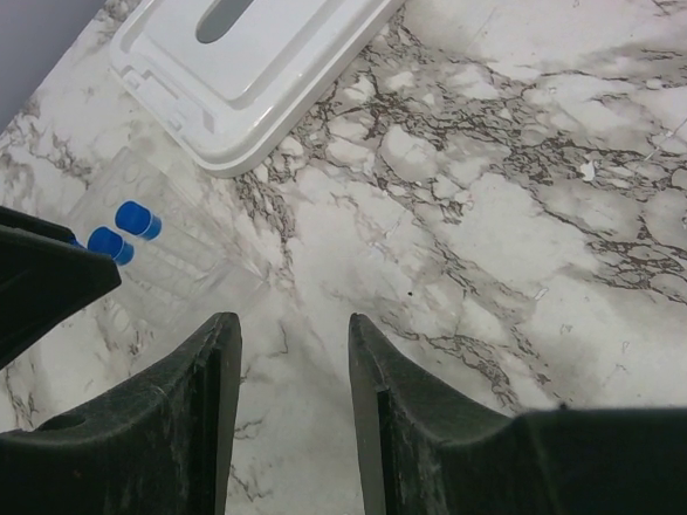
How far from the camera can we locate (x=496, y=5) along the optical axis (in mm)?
273

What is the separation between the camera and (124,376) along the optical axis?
0.290 metres

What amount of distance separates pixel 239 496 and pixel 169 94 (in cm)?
26.3

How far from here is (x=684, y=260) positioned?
7.69 inches

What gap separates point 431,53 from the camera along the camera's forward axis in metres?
0.280

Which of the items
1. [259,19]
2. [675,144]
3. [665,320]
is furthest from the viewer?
[259,19]

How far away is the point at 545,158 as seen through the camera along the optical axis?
0.232 m

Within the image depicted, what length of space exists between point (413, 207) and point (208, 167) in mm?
134

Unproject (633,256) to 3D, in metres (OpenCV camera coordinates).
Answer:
(0.112, 0.000, 0.203)

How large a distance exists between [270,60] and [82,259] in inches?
7.29

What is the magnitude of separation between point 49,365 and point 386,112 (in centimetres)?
26.7

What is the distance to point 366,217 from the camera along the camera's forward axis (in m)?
0.259

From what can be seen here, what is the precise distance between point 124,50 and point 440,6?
0.252 meters

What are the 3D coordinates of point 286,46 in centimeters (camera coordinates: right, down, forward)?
(-3.5, -12.9, 30.8)

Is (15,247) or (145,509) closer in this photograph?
(145,509)

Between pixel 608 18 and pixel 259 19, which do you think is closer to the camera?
pixel 608 18

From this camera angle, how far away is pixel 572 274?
0.687 feet

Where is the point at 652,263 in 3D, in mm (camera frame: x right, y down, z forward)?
(117, 2, 199)

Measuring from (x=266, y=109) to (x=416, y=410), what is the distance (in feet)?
0.820

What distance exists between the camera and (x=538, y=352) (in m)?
0.204

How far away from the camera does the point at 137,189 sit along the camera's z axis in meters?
0.344

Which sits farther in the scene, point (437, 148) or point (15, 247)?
point (437, 148)

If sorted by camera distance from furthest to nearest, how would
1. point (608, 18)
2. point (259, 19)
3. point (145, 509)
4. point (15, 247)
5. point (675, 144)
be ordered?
point (259, 19), point (608, 18), point (675, 144), point (15, 247), point (145, 509)
